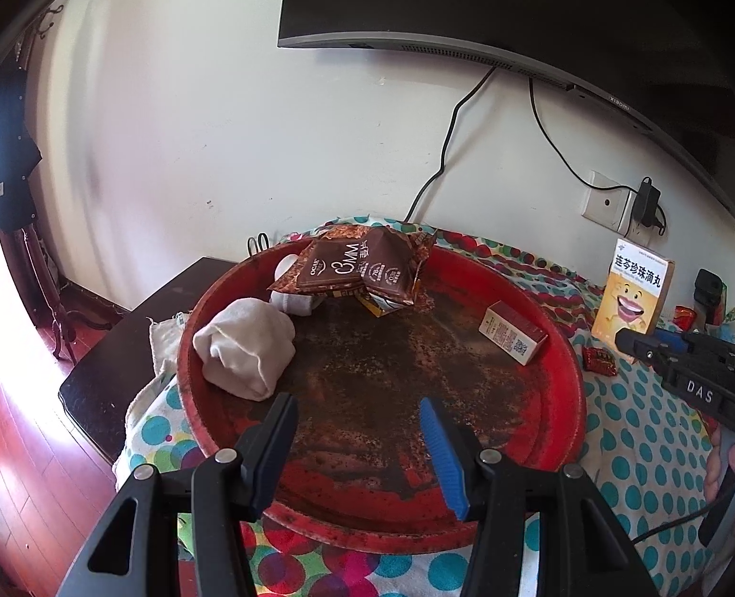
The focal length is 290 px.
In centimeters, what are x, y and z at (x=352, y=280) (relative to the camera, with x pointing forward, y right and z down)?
(20.8, -1.0, -1.3)

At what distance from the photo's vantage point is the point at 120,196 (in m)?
0.642

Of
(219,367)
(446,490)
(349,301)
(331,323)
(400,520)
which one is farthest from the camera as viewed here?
(349,301)

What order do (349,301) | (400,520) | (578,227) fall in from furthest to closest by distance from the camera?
(578,227) > (349,301) > (400,520)

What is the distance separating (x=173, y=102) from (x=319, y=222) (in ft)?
1.608

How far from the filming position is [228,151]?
0.502 m

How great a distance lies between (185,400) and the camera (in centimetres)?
13.6

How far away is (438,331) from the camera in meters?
0.276

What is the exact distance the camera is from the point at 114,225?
71.7 cm

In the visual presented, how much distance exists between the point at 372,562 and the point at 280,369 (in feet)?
0.461

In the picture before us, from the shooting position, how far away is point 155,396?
0.878 ft

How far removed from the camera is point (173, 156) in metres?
0.532

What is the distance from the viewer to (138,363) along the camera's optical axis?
1.168 ft

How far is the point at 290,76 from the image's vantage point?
398 millimetres

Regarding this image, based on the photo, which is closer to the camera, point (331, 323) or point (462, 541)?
point (462, 541)

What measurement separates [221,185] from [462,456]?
655 millimetres

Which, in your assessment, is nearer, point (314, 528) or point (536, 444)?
point (314, 528)

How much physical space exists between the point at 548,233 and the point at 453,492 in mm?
492

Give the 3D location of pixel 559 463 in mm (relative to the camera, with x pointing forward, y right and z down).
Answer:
(126, 116, 95)

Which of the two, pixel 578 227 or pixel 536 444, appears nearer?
pixel 536 444

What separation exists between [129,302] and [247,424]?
1181 millimetres

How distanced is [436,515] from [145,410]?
0.320 meters

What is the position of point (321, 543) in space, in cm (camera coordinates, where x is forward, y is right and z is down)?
(11.2, -2.3, 12.8)
